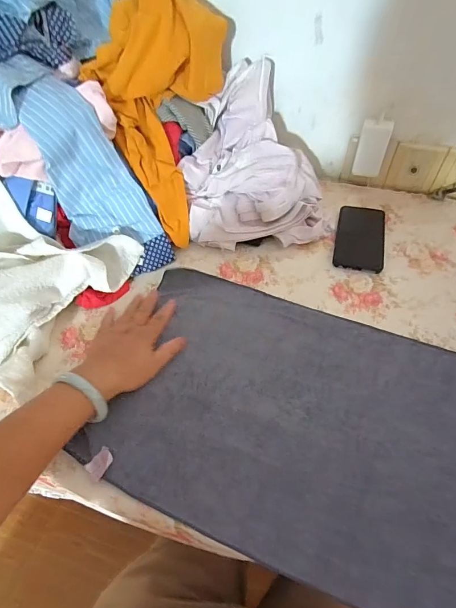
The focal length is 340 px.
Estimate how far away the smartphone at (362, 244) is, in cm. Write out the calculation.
Edge pixels: (358, 207), (358, 271)
Real span across the view ≈ 11.0 cm
Apparent span = 271 - 207 = 64 px
Depth = focal length * real span / apparent span = 340 * 11.0 / 64 = 58.4 cm
